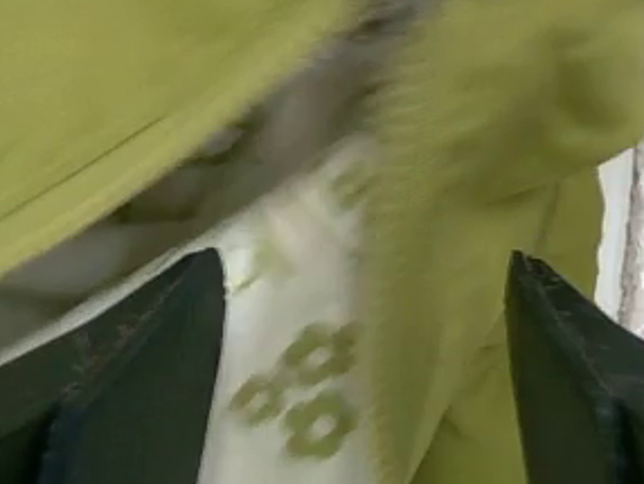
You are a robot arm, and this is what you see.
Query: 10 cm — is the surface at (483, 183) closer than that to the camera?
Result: No.
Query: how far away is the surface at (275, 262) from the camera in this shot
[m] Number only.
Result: 0.179
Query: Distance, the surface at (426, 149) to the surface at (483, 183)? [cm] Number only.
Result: 1.7
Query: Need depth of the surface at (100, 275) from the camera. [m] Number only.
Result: 0.239
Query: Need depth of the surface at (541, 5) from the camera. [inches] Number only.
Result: 5.1
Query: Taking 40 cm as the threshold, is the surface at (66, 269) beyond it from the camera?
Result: No.
